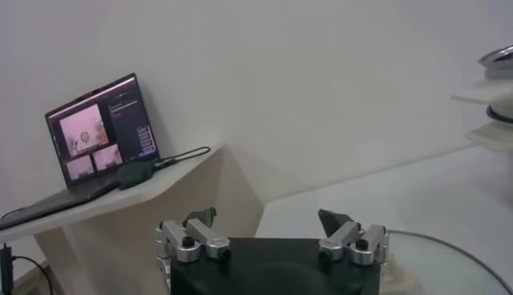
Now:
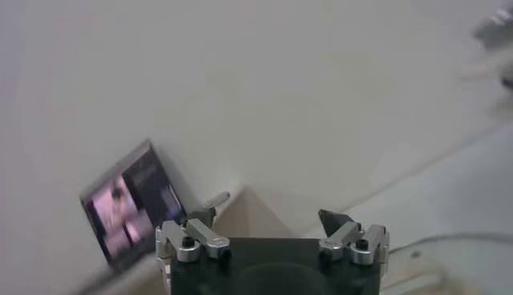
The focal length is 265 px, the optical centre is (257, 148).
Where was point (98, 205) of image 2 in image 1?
[65, 127]
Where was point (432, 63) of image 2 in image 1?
[431, 75]
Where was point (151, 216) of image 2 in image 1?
[121, 152]
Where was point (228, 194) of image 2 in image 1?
[207, 149]
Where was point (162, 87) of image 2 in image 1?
[161, 21]
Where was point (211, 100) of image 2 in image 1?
[210, 50]
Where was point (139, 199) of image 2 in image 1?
[112, 132]
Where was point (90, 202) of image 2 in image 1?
[56, 122]
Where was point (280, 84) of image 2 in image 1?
[285, 53]
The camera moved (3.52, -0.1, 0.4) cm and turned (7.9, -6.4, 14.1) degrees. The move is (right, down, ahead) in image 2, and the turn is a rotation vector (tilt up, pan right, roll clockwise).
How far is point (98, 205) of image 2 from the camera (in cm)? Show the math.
Same point in image 1: (65, 127)
Lens distortion: small
Without the rotation = (65, 127) rotated by (-7.9, 6.4, -14.1) degrees = (110, 205)
Disparity in x = 110 - 98 = 12 px
Pixels from centre = 110 - 257 = -147 px
Depth = (focal length * move right - pixels from centre * move ahead) / disparity = (265 * 3.52 - (-147) * 0.4) / 12 = (932.8 - (-58.8)) / 12 = 991.6 / 12 = 82.6 cm
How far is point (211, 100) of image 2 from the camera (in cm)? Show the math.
Same point in image 1: (210, 50)
Lens distortion: small
Without the rotation = (210, 50) rotated by (-7.9, 6.4, -14.1) degrees = (224, 101)
Disparity in x = 224 - 211 = 13 px
Pixels from centre = 224 - 257 = -33 px
Depth = (focal length * move right - pixels from centre * move ahead) / disparity = (265 * 3.52 - (-33) * 0.4) / 13 = (932.8 - (-13.2)) / 13 = 946 / 13 = 72.8 cm
